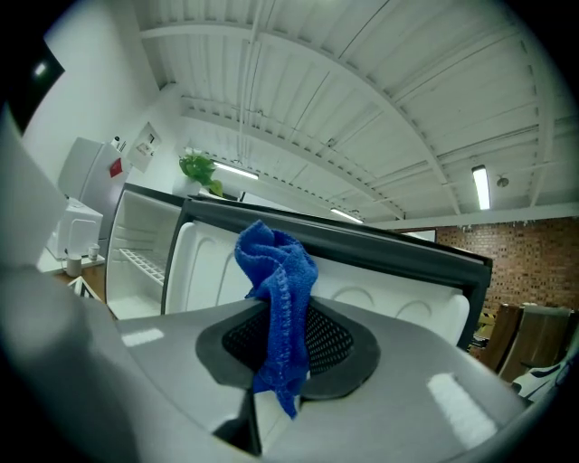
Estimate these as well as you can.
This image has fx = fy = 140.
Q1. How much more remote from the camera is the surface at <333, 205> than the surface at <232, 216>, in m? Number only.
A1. 4.03

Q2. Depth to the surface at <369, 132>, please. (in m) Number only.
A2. 1.49

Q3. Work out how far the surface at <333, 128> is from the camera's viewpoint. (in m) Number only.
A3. 1.65

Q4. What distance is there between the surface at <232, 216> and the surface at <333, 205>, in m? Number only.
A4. 4.32

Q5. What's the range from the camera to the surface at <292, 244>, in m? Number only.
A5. 0.11

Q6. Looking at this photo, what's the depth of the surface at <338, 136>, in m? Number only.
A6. 1.75

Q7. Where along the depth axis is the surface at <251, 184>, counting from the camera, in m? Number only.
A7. 3.97

